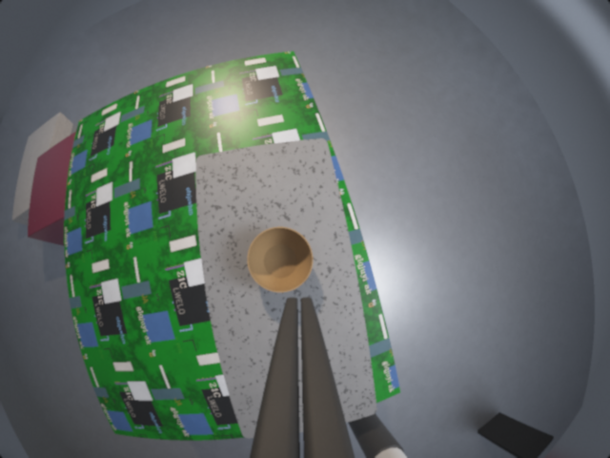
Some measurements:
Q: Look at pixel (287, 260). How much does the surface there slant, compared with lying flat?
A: 0 degrees
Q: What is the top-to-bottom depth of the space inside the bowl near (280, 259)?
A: 5 cm
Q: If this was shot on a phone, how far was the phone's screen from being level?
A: 13 degrees
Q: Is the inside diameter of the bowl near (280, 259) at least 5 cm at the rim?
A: yes
